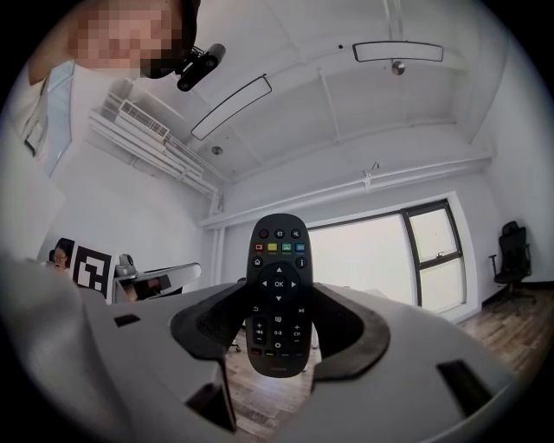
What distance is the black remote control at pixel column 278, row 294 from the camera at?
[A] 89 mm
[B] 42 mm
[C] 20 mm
[A]
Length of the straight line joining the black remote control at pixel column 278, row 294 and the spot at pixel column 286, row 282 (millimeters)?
11 mm
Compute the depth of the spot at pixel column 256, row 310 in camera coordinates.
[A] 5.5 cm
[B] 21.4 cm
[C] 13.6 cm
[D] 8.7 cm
[D]
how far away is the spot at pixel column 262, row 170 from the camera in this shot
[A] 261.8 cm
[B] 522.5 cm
[A]
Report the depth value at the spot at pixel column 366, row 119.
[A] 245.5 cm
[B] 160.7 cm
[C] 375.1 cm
[B]
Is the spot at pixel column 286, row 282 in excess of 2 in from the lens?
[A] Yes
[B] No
[A]
